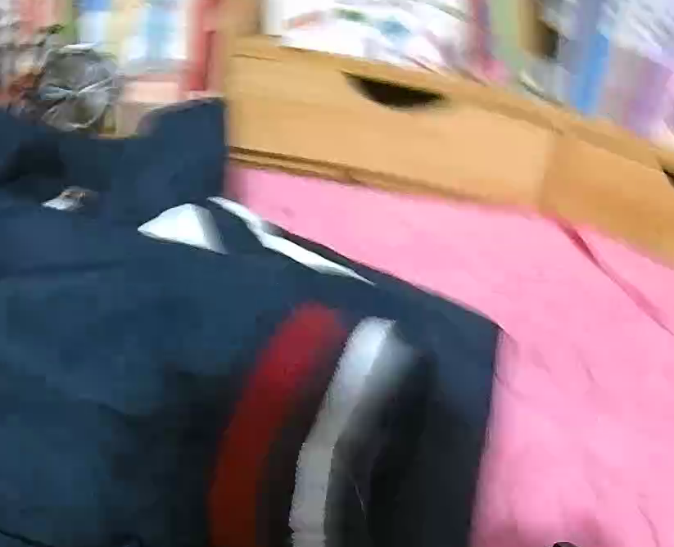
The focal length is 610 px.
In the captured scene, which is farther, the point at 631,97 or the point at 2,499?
the point at 631,97

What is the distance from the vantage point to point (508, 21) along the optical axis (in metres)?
0.454

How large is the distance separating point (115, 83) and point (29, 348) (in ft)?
1.151

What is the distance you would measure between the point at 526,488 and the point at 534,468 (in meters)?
0.012

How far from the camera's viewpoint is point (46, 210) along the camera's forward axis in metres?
0.268

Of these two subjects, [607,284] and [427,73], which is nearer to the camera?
[607,284]

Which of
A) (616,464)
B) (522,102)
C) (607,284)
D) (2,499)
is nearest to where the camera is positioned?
(2,499)

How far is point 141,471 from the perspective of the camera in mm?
143

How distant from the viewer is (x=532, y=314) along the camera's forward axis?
304 millimetres

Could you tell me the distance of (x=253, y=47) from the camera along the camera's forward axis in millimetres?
428

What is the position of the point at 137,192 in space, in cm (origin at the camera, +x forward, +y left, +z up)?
(29.6, 9.9, 4.3)

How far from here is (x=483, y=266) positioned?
0.347 metres

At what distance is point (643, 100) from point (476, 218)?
0.572 feet

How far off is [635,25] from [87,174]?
0.391 m

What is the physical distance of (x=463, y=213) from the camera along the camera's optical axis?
0.415 metres

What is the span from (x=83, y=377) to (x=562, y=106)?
15.06 inches

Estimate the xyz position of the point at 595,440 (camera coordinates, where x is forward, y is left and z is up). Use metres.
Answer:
(0.220, -0.102, -0.062)

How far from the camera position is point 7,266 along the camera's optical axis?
0.740 feet

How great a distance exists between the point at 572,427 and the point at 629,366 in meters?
0.068

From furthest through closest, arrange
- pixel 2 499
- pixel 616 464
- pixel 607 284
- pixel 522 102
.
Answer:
pixel 522 102, pixel 607 284, pixel 616 464, pixel 2 499

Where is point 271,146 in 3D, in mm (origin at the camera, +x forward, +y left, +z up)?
(443, 47, 94)

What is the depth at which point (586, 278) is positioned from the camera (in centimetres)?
35.3
